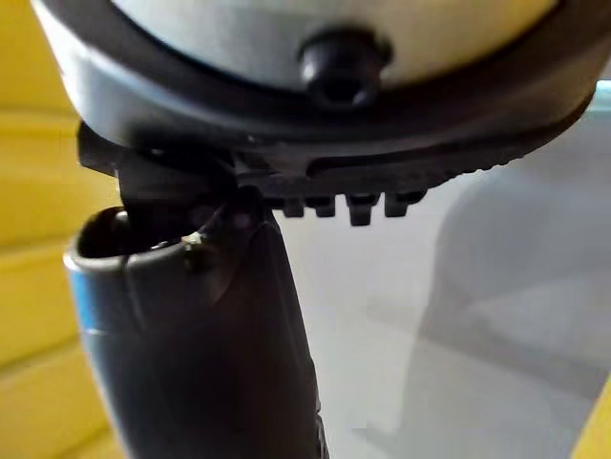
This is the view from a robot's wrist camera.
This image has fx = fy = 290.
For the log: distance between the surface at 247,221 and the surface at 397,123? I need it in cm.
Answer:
Around 3.9 centimetres.
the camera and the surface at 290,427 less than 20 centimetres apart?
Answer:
Yes.
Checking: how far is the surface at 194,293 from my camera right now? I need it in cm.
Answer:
Around 6.3 centimetres.
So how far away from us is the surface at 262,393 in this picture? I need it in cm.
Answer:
Around 7.3 centimetres.
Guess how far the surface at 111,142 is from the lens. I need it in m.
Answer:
Around 0.071 metres.
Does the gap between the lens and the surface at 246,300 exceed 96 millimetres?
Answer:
No.
